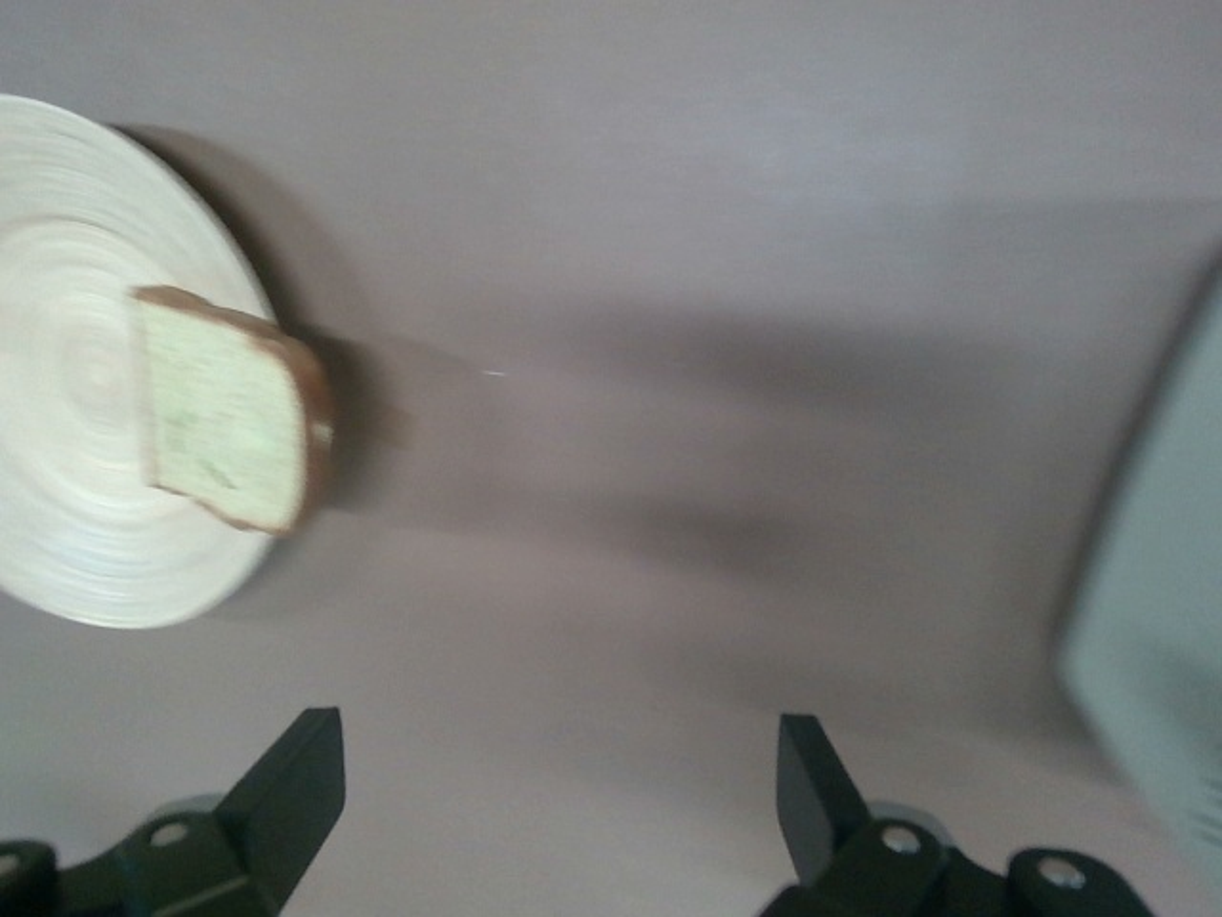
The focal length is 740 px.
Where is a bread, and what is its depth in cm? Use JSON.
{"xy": [235, 390], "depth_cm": 36.1}
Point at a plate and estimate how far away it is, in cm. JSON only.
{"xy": [104, 549], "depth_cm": 46.0}
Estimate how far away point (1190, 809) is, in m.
0.25
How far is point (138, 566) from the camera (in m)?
0.45
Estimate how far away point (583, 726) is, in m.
0.45
